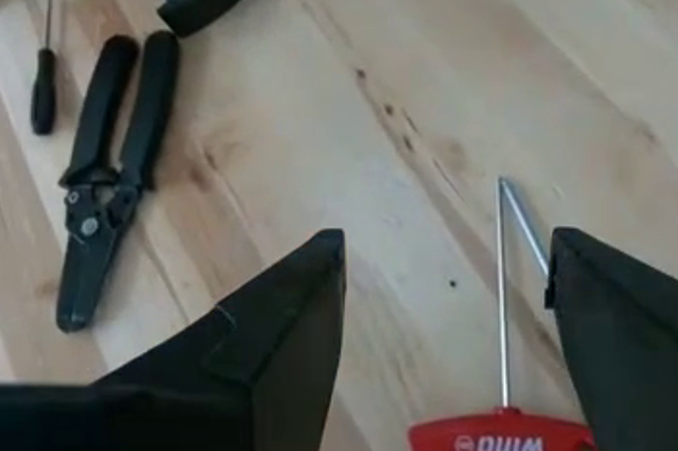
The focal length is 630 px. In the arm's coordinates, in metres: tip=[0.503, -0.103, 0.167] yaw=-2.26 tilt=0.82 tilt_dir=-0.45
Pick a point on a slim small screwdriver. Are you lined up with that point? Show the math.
Slim small screwdriver: at (43, 82)
Where the gripper would land, going straight down: (524, 365)
Gap right in the picture ≈ -0.256 m
Gap up in the picture ≈ 0.156 m
Picture right, in the arm's axes = (cos(yaw), sin(yaw)) = (cos(-2.26), sin(-2.26)) = (-0.636, -0.772)
Picture up, in the arm's axes = (-sin(yaw), cos(yaw)) = (0.772, -0.636)
Move = gap right * picture right + gap up * picture up = -0.256 * (-0.636, -0.772) + 0.156 * (0.772, -0.636) = (0.283, 0.098) m
Target = tip + move = (0.503, -0.103) + (0.283, 0.098) = (0.786, -0.005) m
Distance to move = sqrt(0.283^2 + 0.098^2) = 0.299 m
Lined up (within 0.02 m)? 0.299 >= 0.02, so no
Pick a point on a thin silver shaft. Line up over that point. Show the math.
Thin silver shaft: at (508, 192)
Where the gripper would land, going straight down: (524, 365)
Gap right in the picture ≈ -0.001 m
Gap up in the picture ≈ 0.075 m
Picture right, in the arm's axes = (cos(yaw), sin(yaw)) = (cos(-2.26), sin(-2.26)) = (-0.636, -0.772)
Picture up, in the arm's axes = (-sin(yaw), cos(yaw)) = (0.772, -0.636)
Move = gap right * picture right + gap up * picture up = -0.001 * (-0.636, -0.772) + 0.075 * (0.772, -0.636) = (0.059, -0.047) m
Target = tip + move = (0.503, -0.103) + (0.059, -0.047) = (0.562, -0.150) m
Distance to move = sqrt(0.059^2 + (-0.047)^2) = 0.075 m
Lined up already (within 0.02 m)? 0.075 >= 0.02, so no
